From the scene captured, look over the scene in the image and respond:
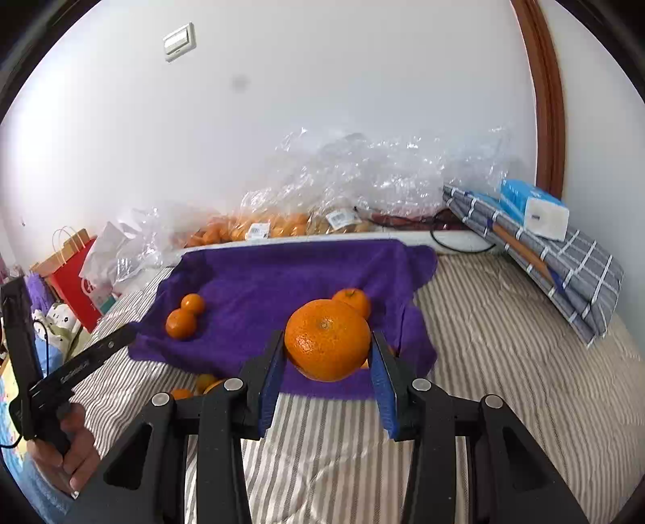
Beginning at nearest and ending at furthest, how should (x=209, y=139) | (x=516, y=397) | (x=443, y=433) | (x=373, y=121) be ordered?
(x=443, y=433)
(x=516, y=397)
(x=373, y=121)
(x=209, y=139)

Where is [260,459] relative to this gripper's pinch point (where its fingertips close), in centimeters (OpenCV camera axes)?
(-5.5, 11.3, 2.3)

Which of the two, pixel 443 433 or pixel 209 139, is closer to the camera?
pixel 443 433

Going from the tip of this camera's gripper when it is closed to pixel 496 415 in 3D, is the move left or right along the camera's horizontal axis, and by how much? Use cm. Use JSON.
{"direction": "right", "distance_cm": 5.1}

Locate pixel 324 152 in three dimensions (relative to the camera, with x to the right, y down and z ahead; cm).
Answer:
(-0.5, -23.6, 44.1)

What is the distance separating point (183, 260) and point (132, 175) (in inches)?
17.28

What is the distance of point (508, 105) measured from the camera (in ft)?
1.068

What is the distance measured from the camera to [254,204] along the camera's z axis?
48.0cm

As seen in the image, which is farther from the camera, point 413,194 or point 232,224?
point 232,224

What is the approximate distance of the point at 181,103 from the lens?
1.295 feet

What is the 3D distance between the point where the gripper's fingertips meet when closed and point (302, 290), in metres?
0.189

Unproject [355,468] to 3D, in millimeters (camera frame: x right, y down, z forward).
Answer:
(21, 144, 140)

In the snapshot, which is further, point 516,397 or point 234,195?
point 234,195

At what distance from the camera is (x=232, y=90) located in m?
0.385

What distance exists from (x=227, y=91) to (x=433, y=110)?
422mm

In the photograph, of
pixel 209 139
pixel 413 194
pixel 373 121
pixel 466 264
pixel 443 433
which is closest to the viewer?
pixel 443 433

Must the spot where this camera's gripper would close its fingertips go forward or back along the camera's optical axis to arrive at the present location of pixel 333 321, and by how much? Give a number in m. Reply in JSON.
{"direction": "back", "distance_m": 0.023}

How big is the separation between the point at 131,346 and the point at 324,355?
30.8 centimetres

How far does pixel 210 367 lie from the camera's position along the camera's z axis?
212mm

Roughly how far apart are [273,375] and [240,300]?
0.255m

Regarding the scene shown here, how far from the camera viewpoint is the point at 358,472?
138mm

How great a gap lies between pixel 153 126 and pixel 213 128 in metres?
0.193

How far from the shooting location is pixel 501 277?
0.913 ft

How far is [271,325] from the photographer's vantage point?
274mm

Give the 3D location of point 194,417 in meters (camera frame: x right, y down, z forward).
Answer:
(-0.042, 0.045, 0.060)

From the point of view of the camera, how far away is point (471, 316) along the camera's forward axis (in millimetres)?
239

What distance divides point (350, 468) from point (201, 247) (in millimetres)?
421
